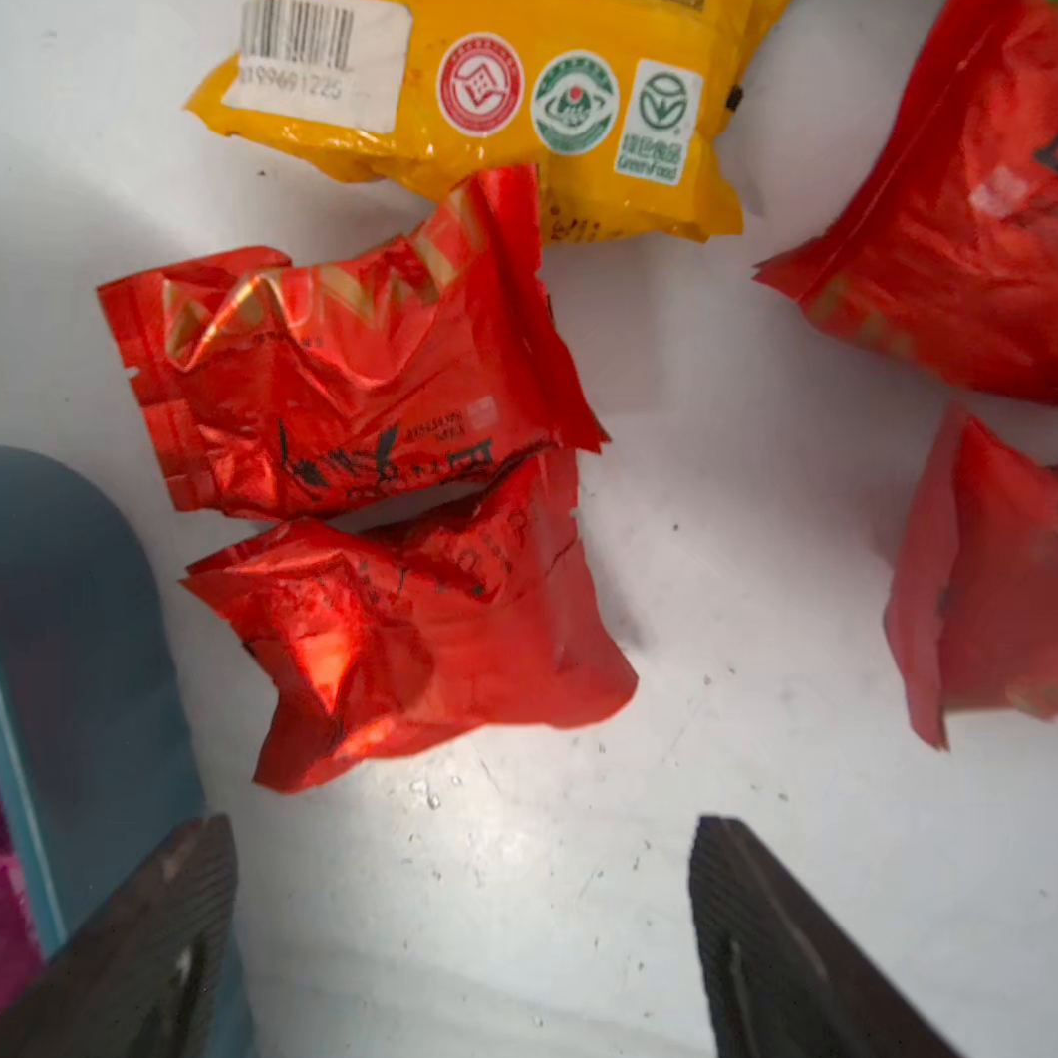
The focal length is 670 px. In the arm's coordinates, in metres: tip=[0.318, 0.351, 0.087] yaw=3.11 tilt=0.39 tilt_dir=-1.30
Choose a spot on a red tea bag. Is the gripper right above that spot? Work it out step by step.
Red tea bag: at (423, 630)
Going straight down, the gripper lands at: (506, 679)
Offset right in the image ~ -0.013 m
Offset up in the image ~ 0.023 m
Image right, in the arm's axes = (cos(yaw), sin(yaw)) = (cos(3.11), sin(3.11)) = (-1.000, 0.032)
Image up, in the arm's axes = (-sin(yaw), cos(yaw)) = (-0.032, -1.000)
Move = offset right * image right + offset up * image up = -0.013 * (-1.000, 0.032) + 0.023 * (-0.032, -1.000) = (0.012, -0.023) m
Goal = tip + move = (0.318, 0.351) + (0.012, -0.023) = (0.330, 0.328) m
Length of the move = sqrt(0.012**2 + (-0.023)**2) = 0.026 m
Lined up (within 0.02 m)? 0.026 >= 0.02, so no
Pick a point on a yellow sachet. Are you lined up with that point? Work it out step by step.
Yellow sachet: at (477, 23)
Going straight down, the gripper lands at: (506, 679)
Offset right in the image ~ -0.004 m
Offset up in the image ~ 0.122 m
Image right, in the arm's axes = (cos(yaw), sin(yaw)) = (cos(3.11), sin(3.11)) = (-1.000, 0.032)
Image up, in the arm's axes = (-sin(yaw), cos(yaw)) = (-0.032, -1.000)
Move = offset right * image right + offset up * image up = -0.004 * (-1.000, 0.032) + 0.122 * (-0.032, -1.000) = (0.000, -0.122) m
Goal = tip + move = (0.318, 0.351) + (0.000, -0.122) = (0.318, 0.229) m
Length of the move = sqrt(0.000**2 + (-0.122)**2) = 0.122 m
Lined up (within 0.02 m)? 0.122 >= 0.02, so no
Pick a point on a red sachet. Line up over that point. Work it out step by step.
Red sachet: at (338, 385)
Going straight down, the gripper lands at: (506, 679)
Offset right in the image ~ -0.027 m
Offset up in the image ~ 0.063 m
Image right, in the arm's axes = (cos(yaw), sin(yaw)) = (cos(3.11), sin(3.11)) = (-1.000, 0.032)
Image up, in the arm's axes = (-sin(yaw), cos(yaw)) = (-0.032, -1.000)
Move = offset right * image right + offset up * image up = -0.027 * (-1.000, 0.032) + 0.063 * (-0.032, -1.000) = (0.025, -0.064) m
Goal = tip + move = (0.318, 0.351) + (0.025, -0.064) = (0.343, 0.287) m
Length of the move = sqrt(0.025**2 + (-0.064)**2) = 0.069 m
Lined up before moving (within 0.02 m)? 0.069 >= 0.02, so no
